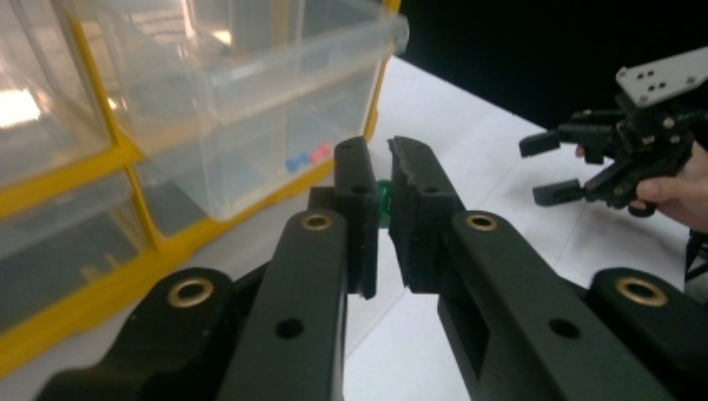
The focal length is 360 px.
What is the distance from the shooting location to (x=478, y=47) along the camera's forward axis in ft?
3.099

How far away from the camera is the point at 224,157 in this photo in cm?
14.9

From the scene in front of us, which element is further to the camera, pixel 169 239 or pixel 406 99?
pixel 406 99

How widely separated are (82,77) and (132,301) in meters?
0.155

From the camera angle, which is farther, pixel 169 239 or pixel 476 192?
pixel 476 192

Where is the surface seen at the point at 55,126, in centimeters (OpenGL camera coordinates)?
(-14.4, 3.6, -17.4)

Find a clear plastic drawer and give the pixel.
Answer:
(249, 126)

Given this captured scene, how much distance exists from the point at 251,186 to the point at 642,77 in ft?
1.141

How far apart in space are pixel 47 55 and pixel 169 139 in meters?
0.063

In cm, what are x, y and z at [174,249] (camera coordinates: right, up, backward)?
(-13.1, -3.7, -26.5)

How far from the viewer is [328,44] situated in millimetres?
148

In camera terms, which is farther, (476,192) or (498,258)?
(476,192)

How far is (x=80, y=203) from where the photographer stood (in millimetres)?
192

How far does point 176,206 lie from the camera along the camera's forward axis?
0.843 feet

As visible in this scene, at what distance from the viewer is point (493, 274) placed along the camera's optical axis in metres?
0.064

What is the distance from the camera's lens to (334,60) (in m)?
0.152

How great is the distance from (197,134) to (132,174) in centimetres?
10.1

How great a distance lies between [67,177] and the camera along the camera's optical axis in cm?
18.1
